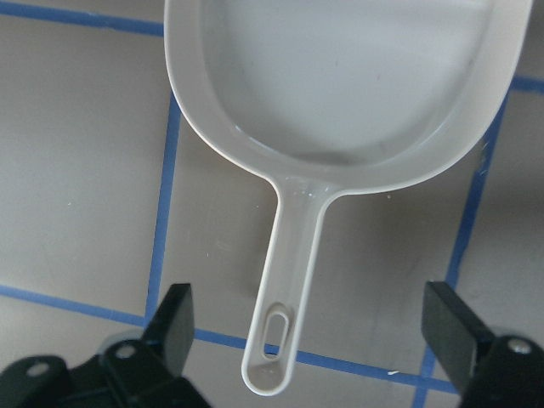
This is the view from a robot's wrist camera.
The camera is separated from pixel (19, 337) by 0.36 m.
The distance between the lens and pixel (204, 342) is 0.34 m.
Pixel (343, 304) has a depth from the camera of 0.32 m.
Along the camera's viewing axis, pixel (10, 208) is 0.34 m out.
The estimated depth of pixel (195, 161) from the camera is 0.32 m.
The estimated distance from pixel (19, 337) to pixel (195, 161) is 0.23 m.
